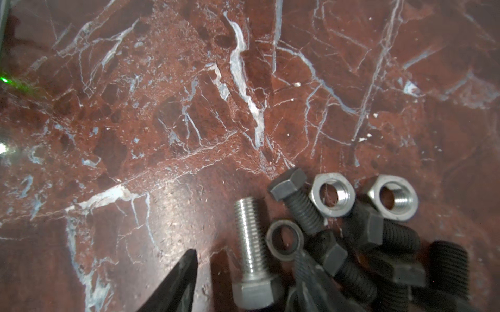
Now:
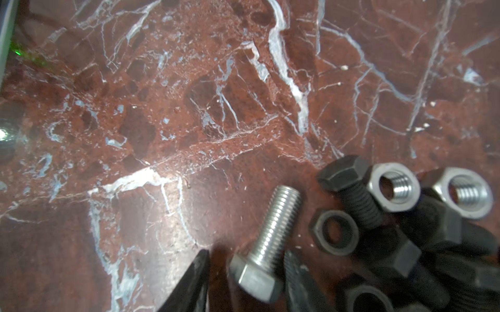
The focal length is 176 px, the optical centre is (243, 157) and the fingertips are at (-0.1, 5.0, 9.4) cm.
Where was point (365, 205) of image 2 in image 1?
[306, 212]
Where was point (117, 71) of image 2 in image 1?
[93, 95]
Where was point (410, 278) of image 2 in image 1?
[339, 277]
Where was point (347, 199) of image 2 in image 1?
[291, 208]
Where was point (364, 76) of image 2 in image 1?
[315, 91]
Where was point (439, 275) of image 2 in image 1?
[371, 273]
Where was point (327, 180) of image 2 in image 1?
[270, 191]
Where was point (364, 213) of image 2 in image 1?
[306, 220]
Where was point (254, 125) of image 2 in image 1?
[215, 142]
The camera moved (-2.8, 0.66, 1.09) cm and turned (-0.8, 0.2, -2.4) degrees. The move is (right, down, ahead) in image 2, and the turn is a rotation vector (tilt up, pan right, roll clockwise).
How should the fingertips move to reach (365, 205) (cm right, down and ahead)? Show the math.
In image 1: (306, 212)
Lens distortion: small
Without the rotation = (306, 212) rotated by (0.8, -0.2, 2.4) degrees = (303, 212)
Parallax in x = 303 − 365 = -62 px
Pixels from centre = 303 − 243 = 60 px
Depth = (focal length × move right − pixels from centre × move ahead) / parallax = (176 × (-2.8) − 60 × 1.09) / (-62) = (-492.8 − 65.4) / (-62) = -558.2 / (-62) = 9.0 cm
Right of the camera ≈ 6.2 cm
Down from the camera ≈ 2.3 cm
Offset = (right, down, depth) − fingertips = (6.2, 2.3, 9.0) − (-0.1, 5.0, 9.4) = (6.3, -2.7, -0.4) cm
Between the fingers? no
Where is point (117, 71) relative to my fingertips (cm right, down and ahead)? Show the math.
In image 1: (93, 95)
Lens distortion: small
Without the rotation = (93, 95) rotated by (0.8, -0.2, 2.4) degrees = (94, 86)
Parallax in x = 94 − 117 = -23 px
Pixels from centre = 94 − 243 = -149 px
Depth = (focal length × move right − pixels from centre × move ahead) / parallax = (176 × (-2.8) − (-149) × 1.09) / (-23) = (-492.8 − (-162.41)) / (-23) = -330.39 / (-23) = 14.4 cm
Right of the camera ≈ -10.3 cm
Down from the camera ≈ -6.6 cm
Offset = (right, down, depth) − fingertips = (-10.3, -6.6, 14.4) − (-0.1, 5.0, 9.4) = (-10.2, -11.6, 5.0) cm
Between the fingers? no
